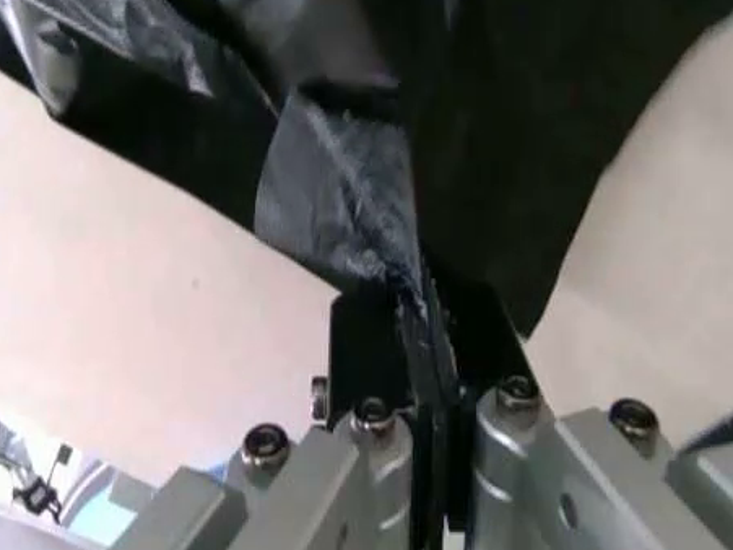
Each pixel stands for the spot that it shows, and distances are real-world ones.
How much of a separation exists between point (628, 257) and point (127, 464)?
1.754ft

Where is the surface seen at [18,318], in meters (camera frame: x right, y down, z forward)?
(-0.321, 0.030, 0.470)

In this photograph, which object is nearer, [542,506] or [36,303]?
[542,506]

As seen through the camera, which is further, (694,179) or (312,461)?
(694,179)

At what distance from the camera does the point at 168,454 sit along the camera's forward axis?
574 millimetres

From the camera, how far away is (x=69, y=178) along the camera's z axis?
0.38m

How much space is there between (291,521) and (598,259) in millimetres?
360

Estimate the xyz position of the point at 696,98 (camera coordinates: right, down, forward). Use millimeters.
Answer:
(191, -77, 313)

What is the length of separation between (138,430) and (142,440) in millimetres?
14

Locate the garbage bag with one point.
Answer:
(350,191)

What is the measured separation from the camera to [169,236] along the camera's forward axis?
1.333 ft

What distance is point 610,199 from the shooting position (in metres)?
0.35

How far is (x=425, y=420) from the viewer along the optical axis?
0.316 ft

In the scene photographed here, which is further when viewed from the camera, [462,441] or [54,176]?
[54,176]

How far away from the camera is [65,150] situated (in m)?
0.37

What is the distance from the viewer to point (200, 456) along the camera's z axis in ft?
1.87

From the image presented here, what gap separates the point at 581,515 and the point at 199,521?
53 mm

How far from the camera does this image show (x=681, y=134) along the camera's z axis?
0.33 metres
